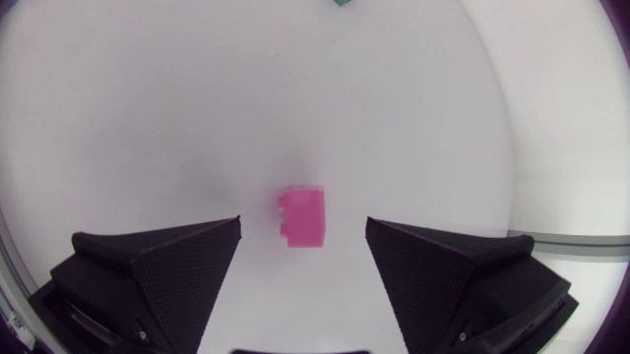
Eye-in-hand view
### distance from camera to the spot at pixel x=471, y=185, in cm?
About 27.1cm

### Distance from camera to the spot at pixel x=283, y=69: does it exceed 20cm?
No

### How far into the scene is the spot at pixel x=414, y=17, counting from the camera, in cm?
About 23.0cm

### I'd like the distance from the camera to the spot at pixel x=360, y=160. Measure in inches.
About 6.8in

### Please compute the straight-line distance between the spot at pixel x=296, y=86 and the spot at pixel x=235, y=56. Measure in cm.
About 4.7cm

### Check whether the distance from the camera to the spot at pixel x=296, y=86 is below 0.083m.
No

